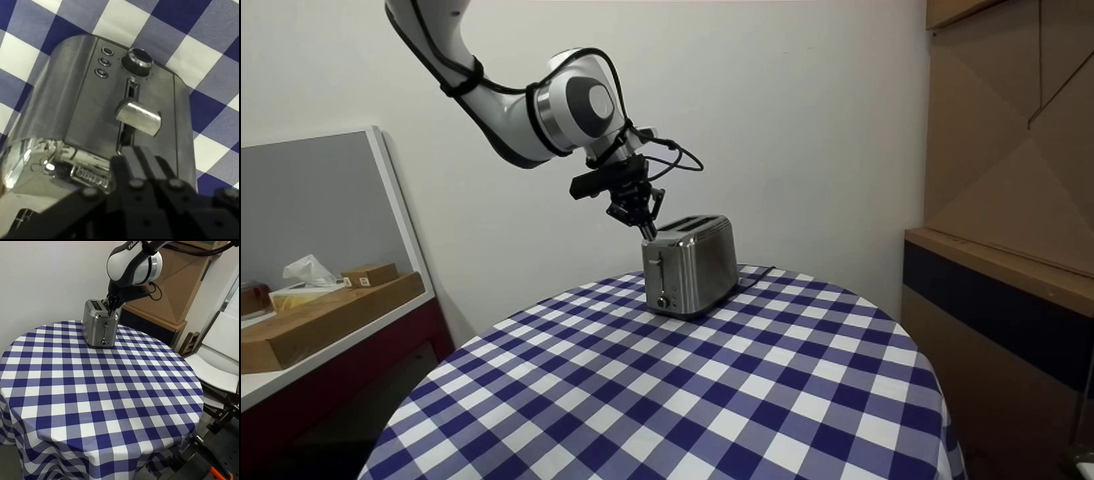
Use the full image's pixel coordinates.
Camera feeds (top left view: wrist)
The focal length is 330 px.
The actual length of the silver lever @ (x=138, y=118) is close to 30 mm.
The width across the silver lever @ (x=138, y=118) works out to 16 mm.
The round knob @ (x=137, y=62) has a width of 26 mm.
